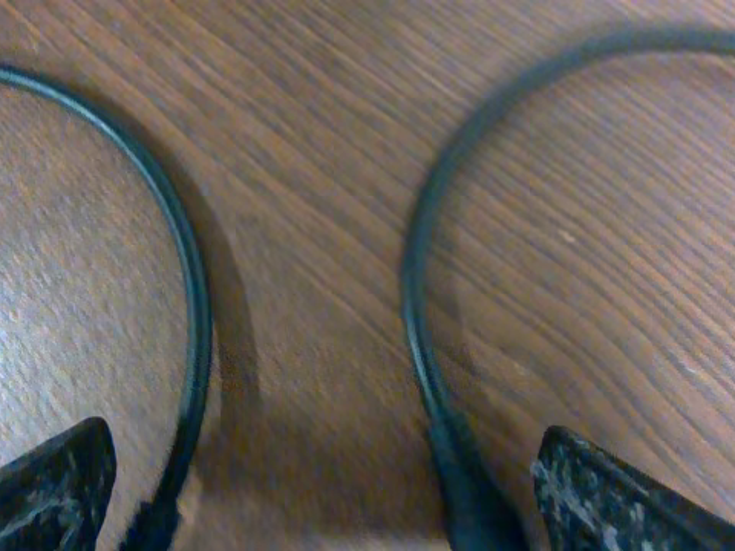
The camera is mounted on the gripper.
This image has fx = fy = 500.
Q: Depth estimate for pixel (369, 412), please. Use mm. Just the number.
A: 113
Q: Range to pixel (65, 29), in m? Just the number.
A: 0.132
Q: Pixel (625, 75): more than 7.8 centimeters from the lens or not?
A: yes
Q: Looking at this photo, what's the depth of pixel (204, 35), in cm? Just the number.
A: 13.3
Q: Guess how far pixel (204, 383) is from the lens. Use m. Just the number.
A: 0.112
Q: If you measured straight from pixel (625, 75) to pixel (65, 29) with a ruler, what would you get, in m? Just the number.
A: 0.152
